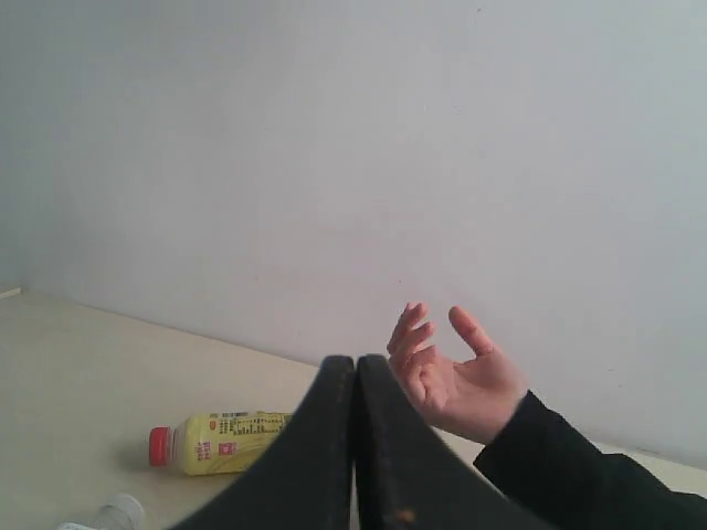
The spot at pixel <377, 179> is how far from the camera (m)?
Roughly 0.743 m from the viewpoint.
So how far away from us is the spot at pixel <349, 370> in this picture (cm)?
Estimated at 10.6 cm.
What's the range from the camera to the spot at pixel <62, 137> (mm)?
It's 912 mm away.
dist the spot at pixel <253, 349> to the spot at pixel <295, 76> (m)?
~0.438 m
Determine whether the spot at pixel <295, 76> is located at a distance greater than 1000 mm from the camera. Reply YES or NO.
NO
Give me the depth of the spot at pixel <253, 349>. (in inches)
35.3 in.
